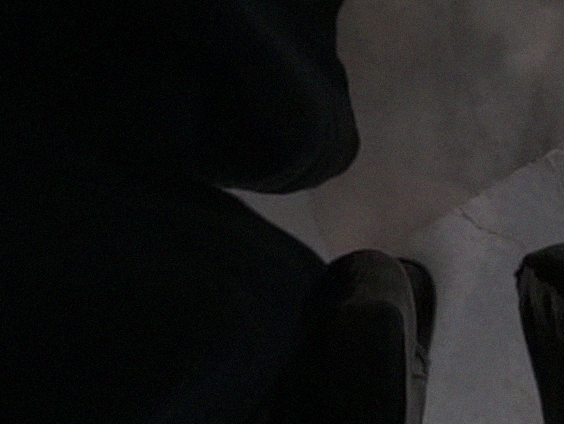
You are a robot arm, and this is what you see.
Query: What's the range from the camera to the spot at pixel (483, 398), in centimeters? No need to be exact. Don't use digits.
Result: sixty-three centimetres
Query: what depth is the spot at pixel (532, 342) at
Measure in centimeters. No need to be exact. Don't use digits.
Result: ten centimetres
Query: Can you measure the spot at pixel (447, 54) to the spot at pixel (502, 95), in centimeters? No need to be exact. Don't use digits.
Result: seven centimetres
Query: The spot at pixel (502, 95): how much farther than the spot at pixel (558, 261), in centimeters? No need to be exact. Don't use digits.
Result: fifty-three centimetres
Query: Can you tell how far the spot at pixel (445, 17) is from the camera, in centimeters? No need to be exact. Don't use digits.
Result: sixty-three centimetres
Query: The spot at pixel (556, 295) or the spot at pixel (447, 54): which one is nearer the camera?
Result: the spot at pixel (556, 295)
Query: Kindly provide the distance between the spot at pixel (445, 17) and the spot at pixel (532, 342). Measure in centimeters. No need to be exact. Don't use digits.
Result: fifty-eight centimetres
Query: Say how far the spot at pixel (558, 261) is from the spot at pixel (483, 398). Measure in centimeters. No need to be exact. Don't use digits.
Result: sixty centimetres
